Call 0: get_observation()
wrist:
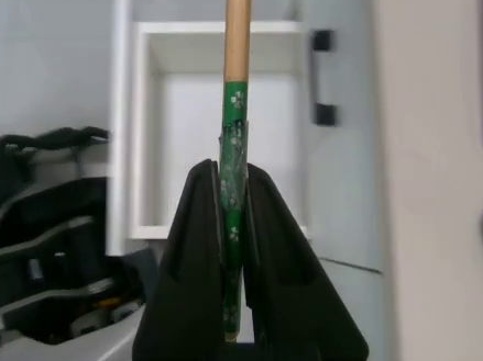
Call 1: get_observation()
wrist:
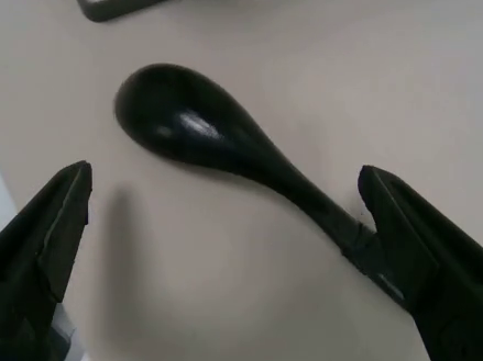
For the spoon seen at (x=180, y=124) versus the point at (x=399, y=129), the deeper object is the point at (x=399, y=129).
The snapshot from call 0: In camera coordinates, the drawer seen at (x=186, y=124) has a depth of 0.663 m.
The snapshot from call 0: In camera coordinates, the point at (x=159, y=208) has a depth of 0.646 m.
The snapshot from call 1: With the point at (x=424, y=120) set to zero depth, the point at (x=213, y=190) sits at -0.041 m.
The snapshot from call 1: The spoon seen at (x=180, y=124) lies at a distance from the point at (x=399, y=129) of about 0.135 m.
